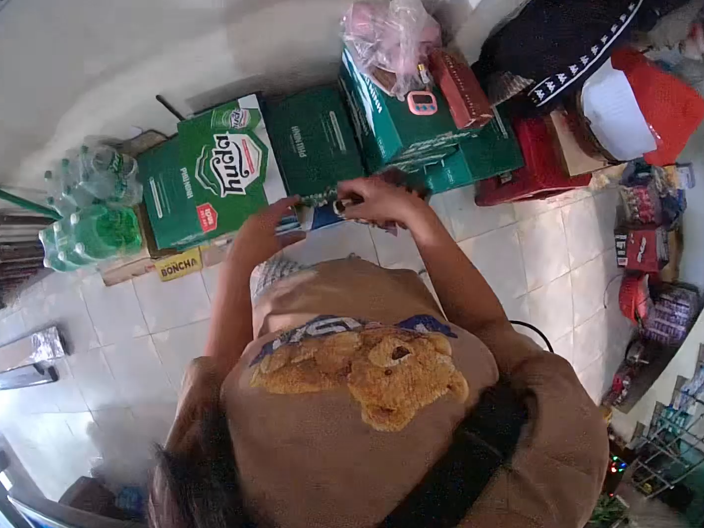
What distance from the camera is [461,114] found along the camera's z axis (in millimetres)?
608

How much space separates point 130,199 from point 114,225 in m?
0.190

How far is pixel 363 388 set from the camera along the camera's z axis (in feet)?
0.652

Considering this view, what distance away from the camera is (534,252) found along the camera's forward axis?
1469mm

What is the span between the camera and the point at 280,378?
212mm

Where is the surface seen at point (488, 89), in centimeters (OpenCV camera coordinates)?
(45.4, -55.7, 79.4)

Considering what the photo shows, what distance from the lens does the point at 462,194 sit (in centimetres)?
146.8

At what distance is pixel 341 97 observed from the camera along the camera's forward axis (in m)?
0.854

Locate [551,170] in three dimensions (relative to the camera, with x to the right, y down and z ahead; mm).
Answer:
(658, -300, 799)

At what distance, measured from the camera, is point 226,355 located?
14.69 inches

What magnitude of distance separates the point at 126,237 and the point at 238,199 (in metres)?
0.415

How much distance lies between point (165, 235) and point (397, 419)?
1.010m

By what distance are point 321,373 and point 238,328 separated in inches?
8.74

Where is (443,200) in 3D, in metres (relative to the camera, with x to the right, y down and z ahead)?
(0.469, -0.320, 1.469)

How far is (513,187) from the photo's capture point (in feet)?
3.109

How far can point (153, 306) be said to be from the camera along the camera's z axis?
4.063ft
